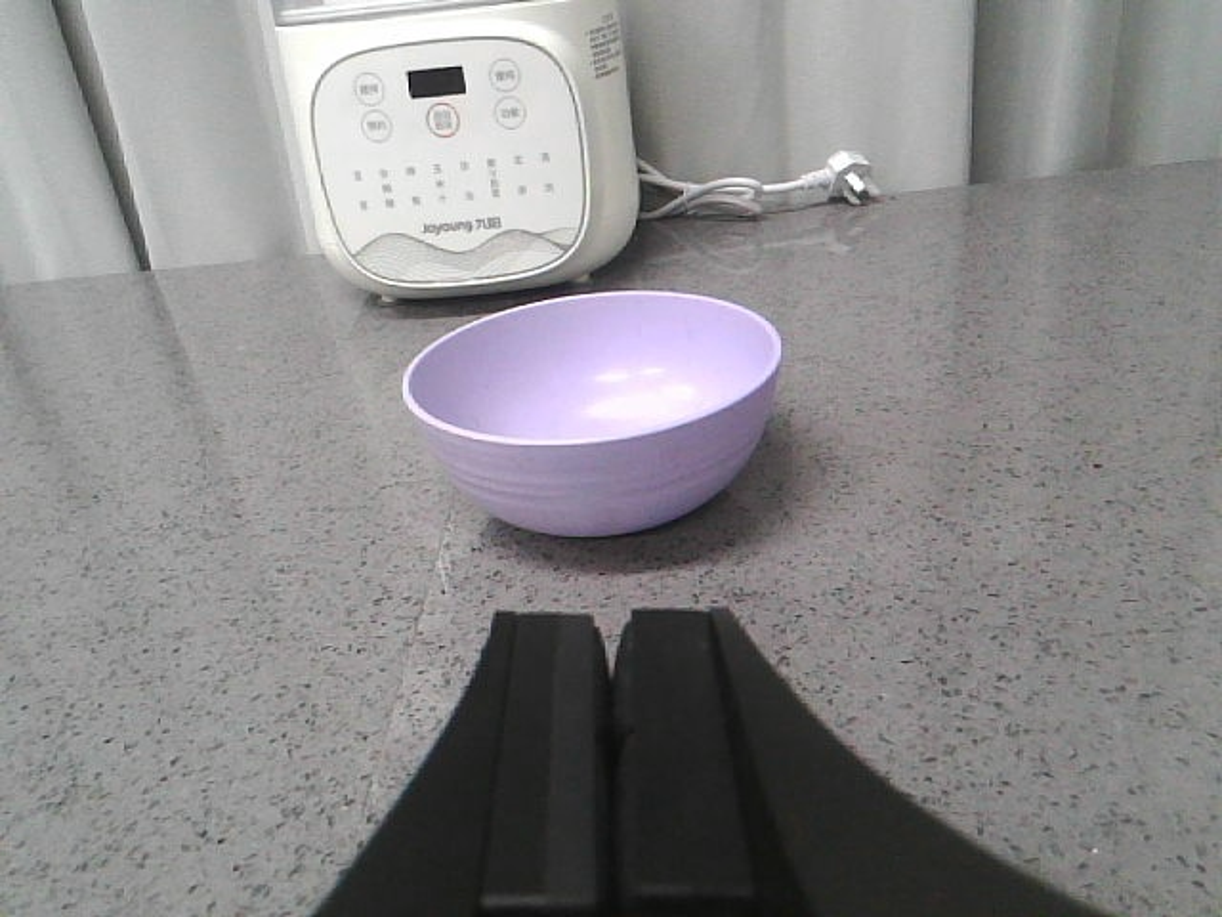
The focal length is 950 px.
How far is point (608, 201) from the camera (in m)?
0.555
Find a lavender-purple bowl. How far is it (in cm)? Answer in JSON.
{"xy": [587, 415], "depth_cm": 37.7}
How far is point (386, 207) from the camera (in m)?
0.533
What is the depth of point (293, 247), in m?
0.745
